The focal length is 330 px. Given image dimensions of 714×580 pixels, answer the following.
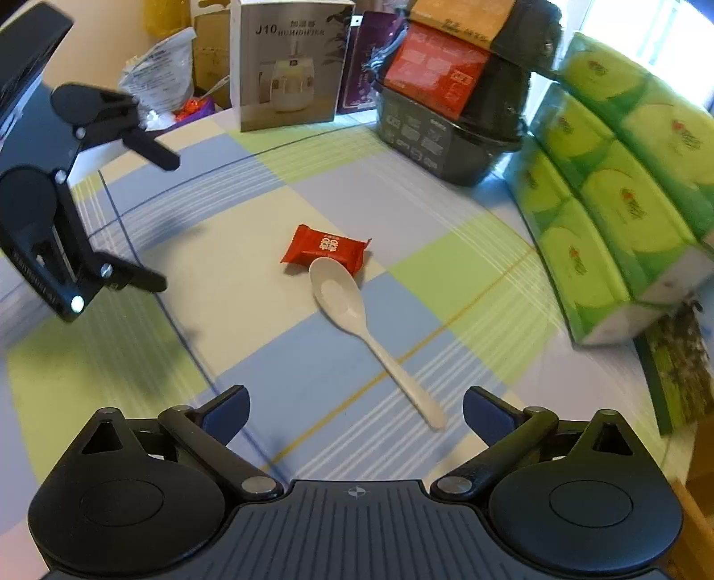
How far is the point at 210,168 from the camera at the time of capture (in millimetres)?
329

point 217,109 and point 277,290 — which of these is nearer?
point 277,290

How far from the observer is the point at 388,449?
209 mm

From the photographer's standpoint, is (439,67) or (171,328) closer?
(171,328)

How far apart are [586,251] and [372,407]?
244 mm

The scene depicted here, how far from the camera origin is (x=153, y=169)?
1.045 feet

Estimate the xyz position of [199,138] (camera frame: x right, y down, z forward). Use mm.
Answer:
(-201, -219, 359)

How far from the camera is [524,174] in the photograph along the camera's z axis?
1.172 ft

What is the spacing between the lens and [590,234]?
25.6 cm

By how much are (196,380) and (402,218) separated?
24.1cm

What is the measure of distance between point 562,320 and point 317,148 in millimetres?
338

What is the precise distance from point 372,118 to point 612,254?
37.4 cm

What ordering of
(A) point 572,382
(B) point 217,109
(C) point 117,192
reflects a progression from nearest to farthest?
1. (A) point 572,382
2. (C) point 117,192
3. (B) point 217,109

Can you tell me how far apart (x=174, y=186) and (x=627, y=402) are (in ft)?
1.743

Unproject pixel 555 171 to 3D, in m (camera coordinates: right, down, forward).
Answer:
(0.220, -0.151, 0.300)

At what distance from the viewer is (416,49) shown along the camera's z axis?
27.9 cm

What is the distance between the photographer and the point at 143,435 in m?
0.073

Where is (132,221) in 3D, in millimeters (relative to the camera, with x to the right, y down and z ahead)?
(-224, -87, 274)

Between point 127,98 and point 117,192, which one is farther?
point 117,192

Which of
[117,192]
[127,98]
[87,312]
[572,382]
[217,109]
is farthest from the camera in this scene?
[217,109]

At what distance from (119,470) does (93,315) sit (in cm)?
24.1

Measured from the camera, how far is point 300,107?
37.6cm

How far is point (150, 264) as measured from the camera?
254 millimetres
